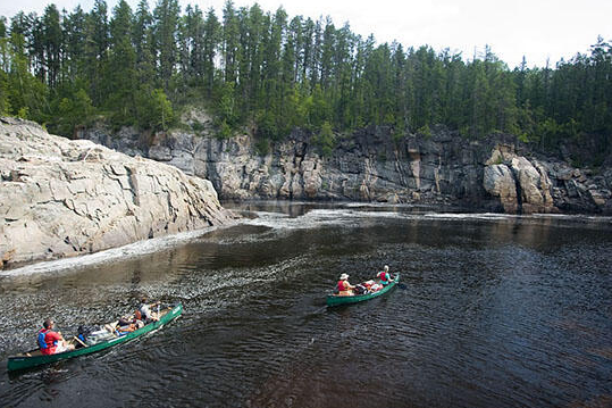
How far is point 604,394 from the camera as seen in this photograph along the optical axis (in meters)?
13.4

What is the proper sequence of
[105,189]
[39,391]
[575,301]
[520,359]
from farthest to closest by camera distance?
1. [105,189]
2. [575,301]
3. [520,359]
4. [39,391]

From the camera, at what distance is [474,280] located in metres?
27.5

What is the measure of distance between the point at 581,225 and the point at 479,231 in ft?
58.0

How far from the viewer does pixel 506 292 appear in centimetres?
2488

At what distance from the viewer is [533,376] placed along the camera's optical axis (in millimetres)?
14571

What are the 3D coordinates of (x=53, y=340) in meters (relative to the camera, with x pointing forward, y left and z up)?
(14.58, 10.11, -5.47)

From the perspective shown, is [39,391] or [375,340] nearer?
[39,391]

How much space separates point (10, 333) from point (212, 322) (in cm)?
908

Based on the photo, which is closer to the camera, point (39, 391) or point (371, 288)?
point (39, 391)

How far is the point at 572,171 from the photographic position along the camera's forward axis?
75.0 m

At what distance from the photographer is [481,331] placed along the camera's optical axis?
1868cm

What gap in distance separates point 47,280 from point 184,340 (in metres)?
13.7

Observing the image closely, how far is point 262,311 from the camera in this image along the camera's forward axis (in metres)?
20.5

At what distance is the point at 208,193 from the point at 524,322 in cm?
4054

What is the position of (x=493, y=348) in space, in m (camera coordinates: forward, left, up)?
(16.90, -8.37, -6.47)

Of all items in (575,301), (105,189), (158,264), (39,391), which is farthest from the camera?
(105,189)

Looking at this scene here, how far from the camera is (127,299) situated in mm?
21633

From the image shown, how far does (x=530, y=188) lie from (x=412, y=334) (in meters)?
65.3

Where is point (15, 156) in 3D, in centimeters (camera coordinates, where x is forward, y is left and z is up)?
(3215, 2561, 418)

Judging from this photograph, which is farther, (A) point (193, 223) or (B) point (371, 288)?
(A) point (193, 223)

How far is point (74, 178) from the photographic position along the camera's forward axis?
33020 mm

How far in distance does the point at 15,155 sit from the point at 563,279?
46058mm
